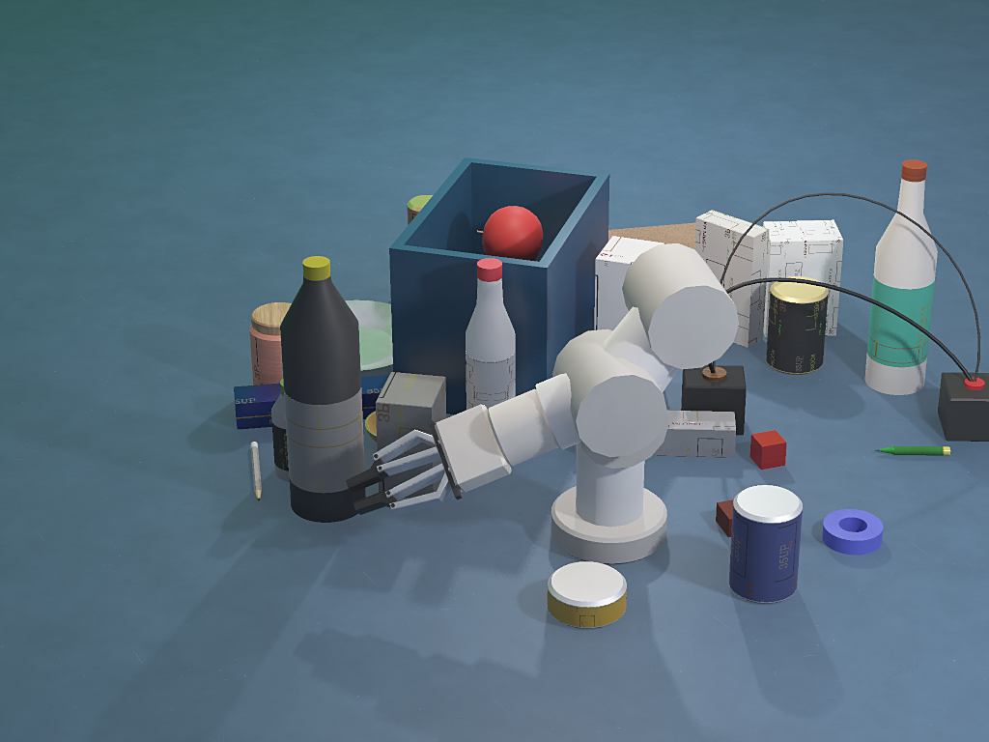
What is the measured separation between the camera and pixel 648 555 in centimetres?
239.1

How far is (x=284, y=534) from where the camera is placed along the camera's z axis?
2.442 m

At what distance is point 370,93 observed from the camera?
3689 mm

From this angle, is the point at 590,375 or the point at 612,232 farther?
the point at 612,232

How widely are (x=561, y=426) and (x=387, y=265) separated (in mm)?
847

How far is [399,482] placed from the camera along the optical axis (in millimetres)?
2504

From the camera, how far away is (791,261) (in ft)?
9.233

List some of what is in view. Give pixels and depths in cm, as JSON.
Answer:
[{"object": "pencil", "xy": [256, 470], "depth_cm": 255.4}, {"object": "box", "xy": [741, 269], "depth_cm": 279.8}]

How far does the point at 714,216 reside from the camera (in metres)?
2.821

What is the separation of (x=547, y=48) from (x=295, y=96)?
1.629ft

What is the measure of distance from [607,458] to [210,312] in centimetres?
82.5

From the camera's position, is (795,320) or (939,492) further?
(795,320)

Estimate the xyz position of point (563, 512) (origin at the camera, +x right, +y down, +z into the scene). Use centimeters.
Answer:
(7.8, 16.0, 241.5)

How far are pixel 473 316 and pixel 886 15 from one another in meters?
1.762

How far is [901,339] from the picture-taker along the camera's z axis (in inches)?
105.78

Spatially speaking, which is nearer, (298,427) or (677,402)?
(298,427)

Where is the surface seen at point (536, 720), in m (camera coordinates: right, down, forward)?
(0.042, 0.349, 2.136)

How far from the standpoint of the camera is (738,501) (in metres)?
2.290
